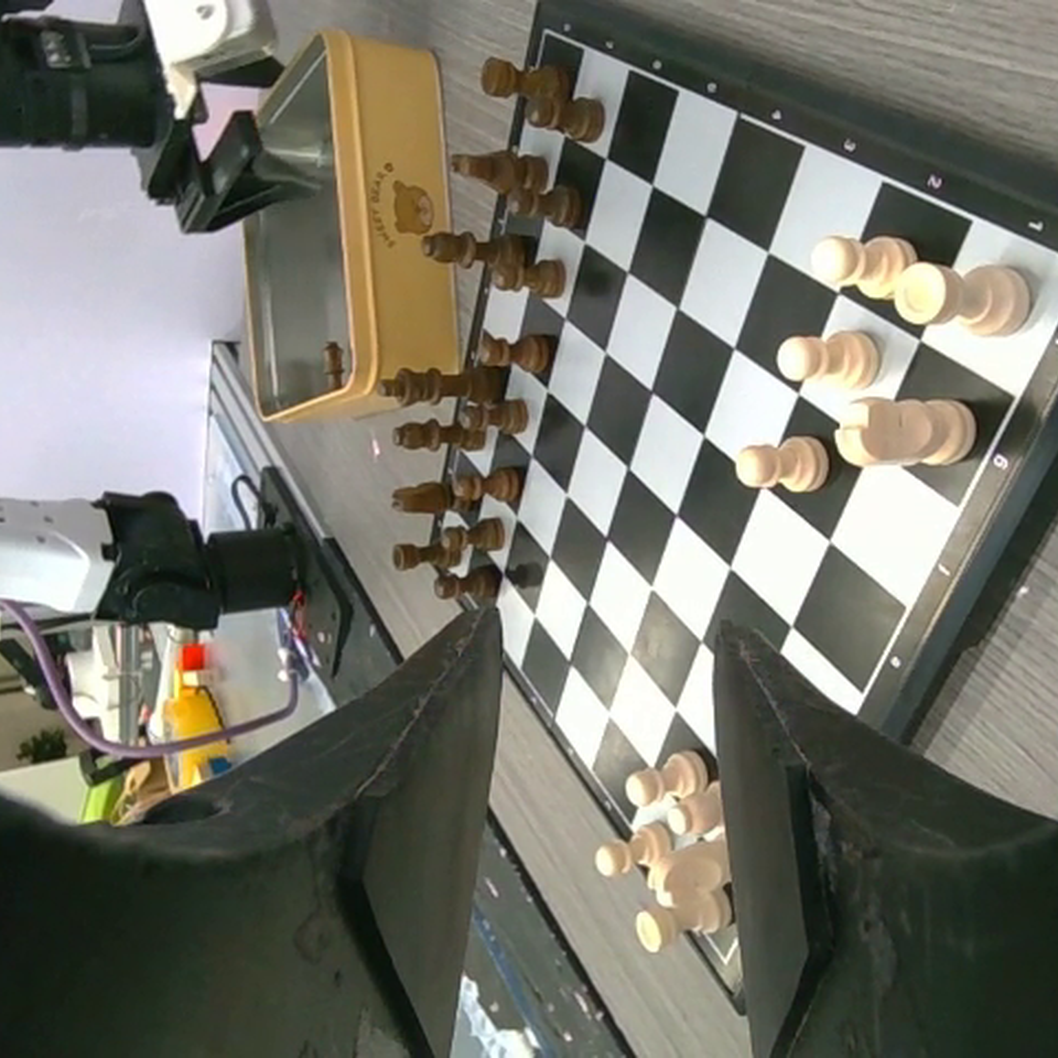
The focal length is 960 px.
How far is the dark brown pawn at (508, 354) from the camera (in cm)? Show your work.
Physical size ≈ 3.0 cm
Edges: (479, 354), (552, 354)
Apparent size = 552 - 479 = 73 px
Depth = focal length · physical size / apparent size = 960 · 3.0 / 73 = 39.5 cm
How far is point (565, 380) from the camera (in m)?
0.387
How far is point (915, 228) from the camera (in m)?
0.245
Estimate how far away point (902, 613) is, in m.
0.259
